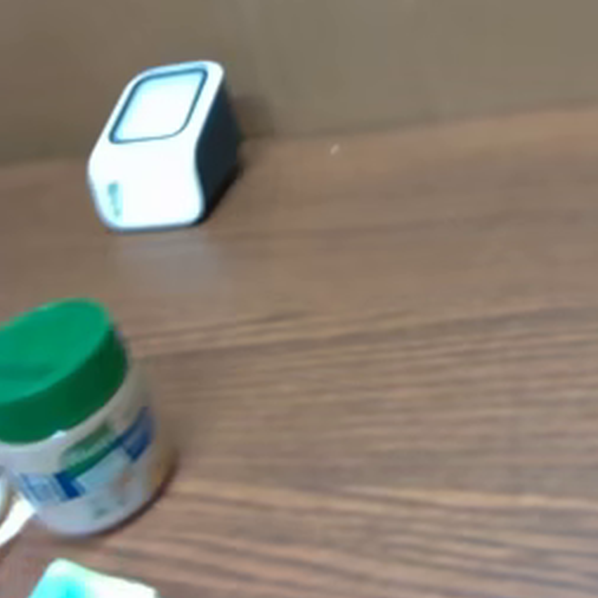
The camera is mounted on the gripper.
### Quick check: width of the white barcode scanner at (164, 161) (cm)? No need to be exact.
Approximately 11 centimeters

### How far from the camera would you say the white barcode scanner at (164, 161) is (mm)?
Approximately 558 millimeters

